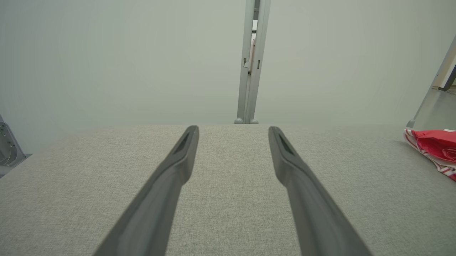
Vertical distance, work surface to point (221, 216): 0.00 m
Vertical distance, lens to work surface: 0.22 m
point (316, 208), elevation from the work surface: 0.16 m
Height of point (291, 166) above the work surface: 0.16 m
